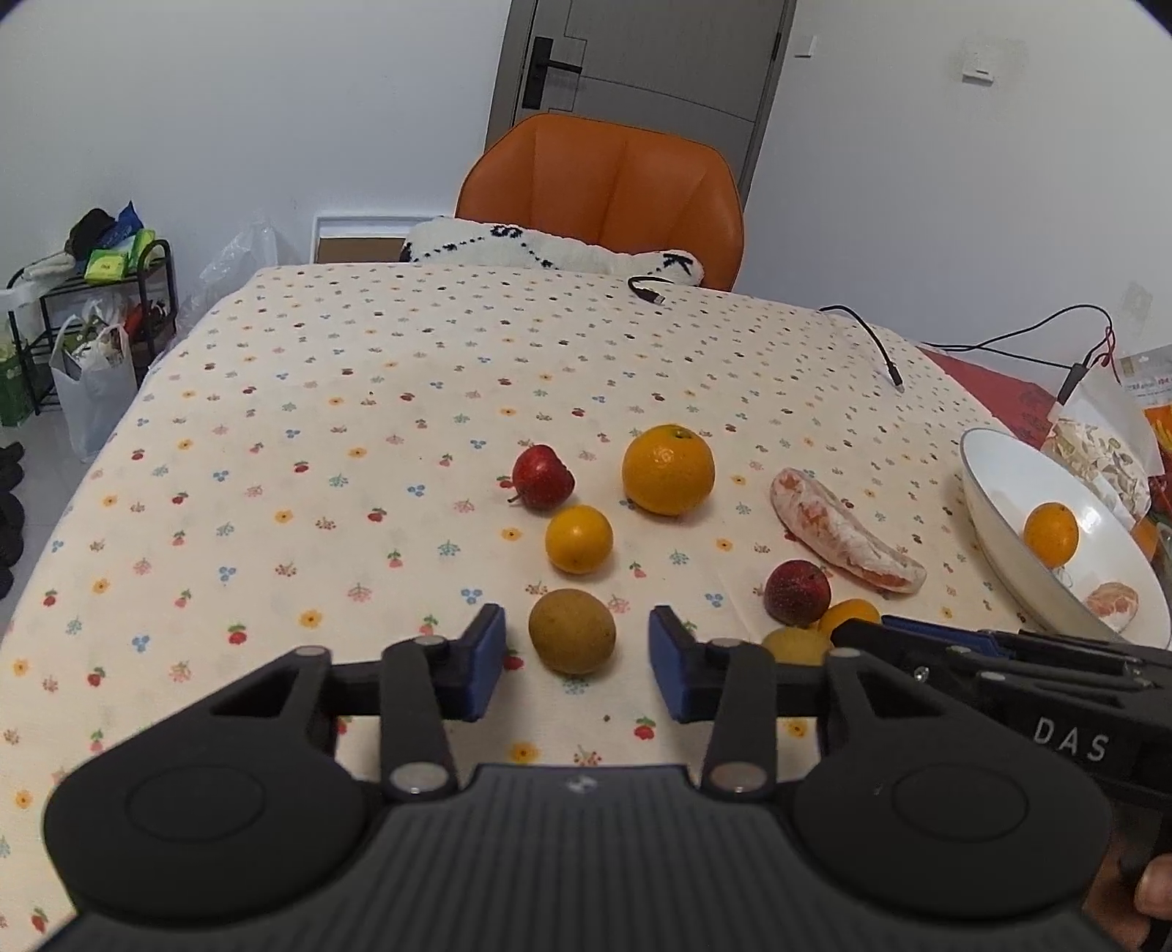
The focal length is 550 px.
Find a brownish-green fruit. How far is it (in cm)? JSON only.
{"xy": [571, 626], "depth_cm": 15.3}
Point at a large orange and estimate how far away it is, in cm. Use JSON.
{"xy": [669, 471], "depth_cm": 21.6}
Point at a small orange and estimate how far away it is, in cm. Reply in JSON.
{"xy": [579, 537], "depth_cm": 18.7}
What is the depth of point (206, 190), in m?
1.170
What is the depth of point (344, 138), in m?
1.233
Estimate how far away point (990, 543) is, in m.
0.234
